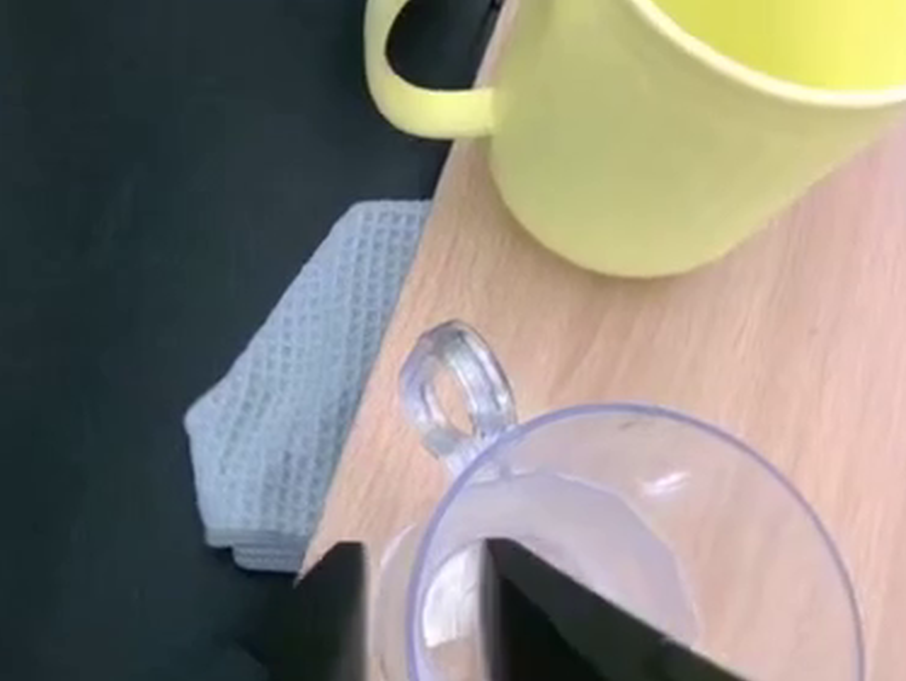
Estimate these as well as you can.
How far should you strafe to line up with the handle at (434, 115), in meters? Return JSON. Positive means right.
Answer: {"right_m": 0.012}
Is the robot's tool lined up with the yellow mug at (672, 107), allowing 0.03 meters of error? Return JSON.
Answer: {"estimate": false}
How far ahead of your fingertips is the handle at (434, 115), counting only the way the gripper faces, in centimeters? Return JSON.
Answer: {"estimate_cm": 12.1}
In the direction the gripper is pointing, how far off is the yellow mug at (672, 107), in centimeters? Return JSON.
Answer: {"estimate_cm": 6.3}
